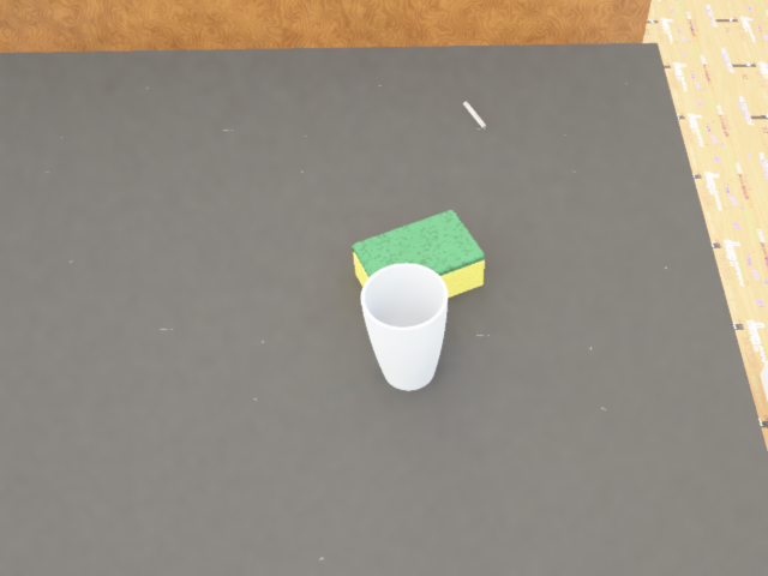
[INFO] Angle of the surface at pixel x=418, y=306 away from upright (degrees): 6
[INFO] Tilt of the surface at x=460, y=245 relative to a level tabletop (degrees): 0
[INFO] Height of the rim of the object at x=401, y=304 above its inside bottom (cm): 7.7
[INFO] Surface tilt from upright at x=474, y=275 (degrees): 0
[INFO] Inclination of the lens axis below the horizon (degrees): 49
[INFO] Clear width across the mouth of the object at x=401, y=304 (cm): 5.1
